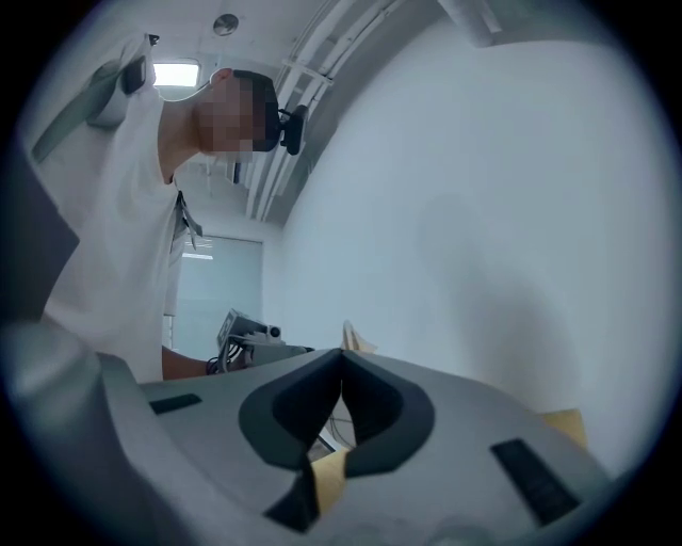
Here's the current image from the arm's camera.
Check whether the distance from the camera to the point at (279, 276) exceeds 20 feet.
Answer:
No.
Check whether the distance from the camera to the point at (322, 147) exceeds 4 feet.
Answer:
Yes.
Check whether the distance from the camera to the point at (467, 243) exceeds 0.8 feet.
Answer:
Yes.
